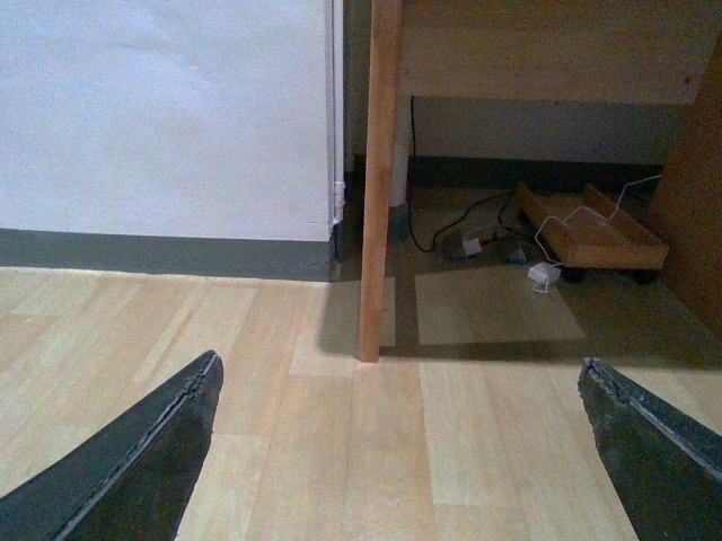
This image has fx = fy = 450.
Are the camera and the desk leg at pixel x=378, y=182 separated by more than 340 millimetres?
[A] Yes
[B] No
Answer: [A] Yes
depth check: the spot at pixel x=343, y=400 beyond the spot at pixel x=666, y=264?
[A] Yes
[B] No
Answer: [B] No
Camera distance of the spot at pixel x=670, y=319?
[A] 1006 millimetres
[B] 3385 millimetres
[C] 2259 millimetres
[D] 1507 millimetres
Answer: [A] 1006 millimetres
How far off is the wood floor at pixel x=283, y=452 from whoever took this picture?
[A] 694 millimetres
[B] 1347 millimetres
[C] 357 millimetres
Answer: [A] 694 millimetres
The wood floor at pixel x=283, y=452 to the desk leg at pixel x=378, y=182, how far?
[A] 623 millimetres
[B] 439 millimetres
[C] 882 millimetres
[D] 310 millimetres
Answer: [B] 439 millimetres
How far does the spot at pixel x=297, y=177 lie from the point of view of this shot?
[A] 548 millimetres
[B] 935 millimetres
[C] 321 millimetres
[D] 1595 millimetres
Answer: [B] 935 millimetres
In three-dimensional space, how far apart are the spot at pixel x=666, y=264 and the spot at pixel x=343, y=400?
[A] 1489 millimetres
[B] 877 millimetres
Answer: [B] 877 millimetres
